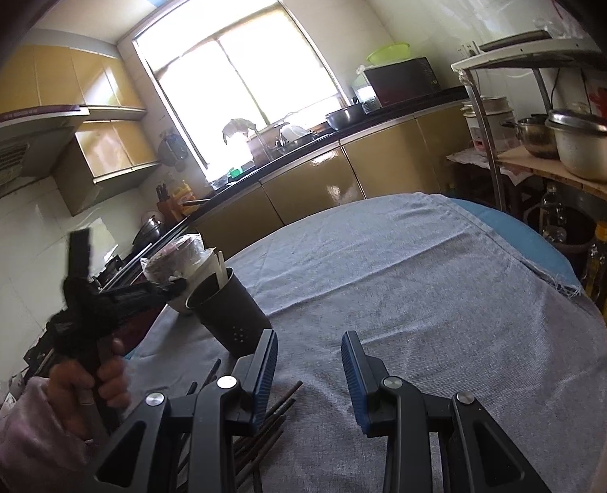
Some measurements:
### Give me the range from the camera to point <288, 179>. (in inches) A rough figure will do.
I'd estimate 45 in.

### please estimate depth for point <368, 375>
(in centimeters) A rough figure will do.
It's 8 cm away.

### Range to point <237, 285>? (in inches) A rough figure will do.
It's roughly 12 in from the lens.

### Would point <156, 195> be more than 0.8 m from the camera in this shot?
yep

